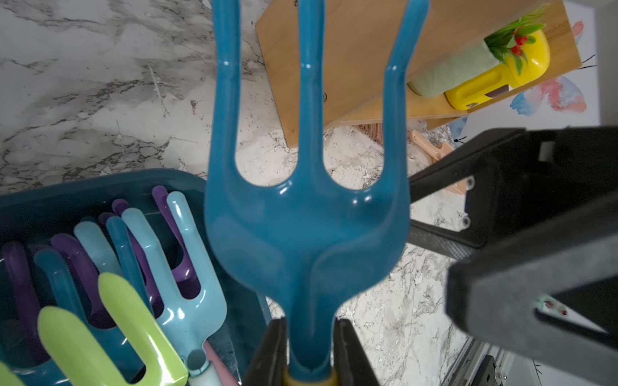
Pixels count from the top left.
between the green fork @ (156,370) and the light blue fork @ (197,314) which is further from camera
Answer: My answer is the light blue fork.
Estimate how far from the lens the surface at (94,151) is.
Answer: 18.8 centimetres or so.
The surface at (113,5) further away than the surface at (32,151)?
Answer: Yes
Depth estimate for the surface at (457,161), please.
Answer: 10.5 centimetres or so.
Determine the distance from the surface at (457,161) to the light blue fork @ (197,314).
Answer: About 18.6 centimetres, straight-line.
